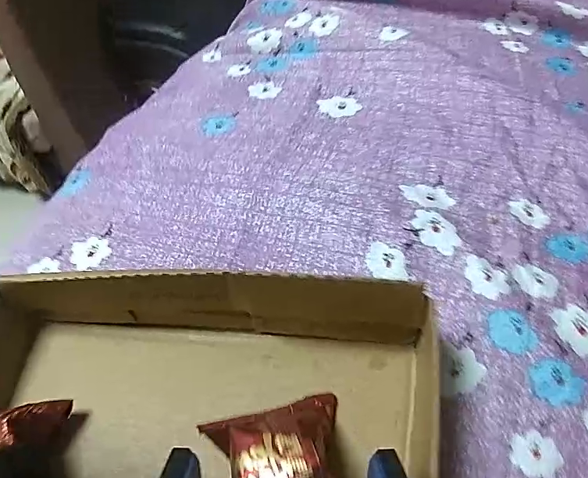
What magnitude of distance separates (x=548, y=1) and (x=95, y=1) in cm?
110.6

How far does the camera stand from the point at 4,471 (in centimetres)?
13.3

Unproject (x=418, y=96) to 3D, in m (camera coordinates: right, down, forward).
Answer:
(0.075, -0.089, 0.280)

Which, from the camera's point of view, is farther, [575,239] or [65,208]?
[65,208]

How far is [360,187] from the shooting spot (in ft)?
0.784

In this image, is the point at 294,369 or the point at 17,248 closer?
the point at 294,369

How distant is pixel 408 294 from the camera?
16.1cm

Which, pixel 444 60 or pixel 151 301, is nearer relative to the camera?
pixel 151 301

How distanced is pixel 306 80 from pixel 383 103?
0.057 meters

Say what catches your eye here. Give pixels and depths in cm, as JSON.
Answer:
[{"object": "shallow cardboard box", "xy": [212, 293], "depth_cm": 18.4}]

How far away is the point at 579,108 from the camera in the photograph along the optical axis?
260 millimetres

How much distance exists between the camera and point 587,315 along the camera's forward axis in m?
0.173

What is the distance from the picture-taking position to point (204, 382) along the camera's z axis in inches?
7.47

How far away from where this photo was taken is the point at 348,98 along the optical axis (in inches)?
11.60

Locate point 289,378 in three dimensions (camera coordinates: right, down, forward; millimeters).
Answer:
(-2, 55, 185)

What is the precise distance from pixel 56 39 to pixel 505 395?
4.004ft

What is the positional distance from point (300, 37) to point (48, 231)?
21.4cm

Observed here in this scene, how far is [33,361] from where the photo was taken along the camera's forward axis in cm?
21.3
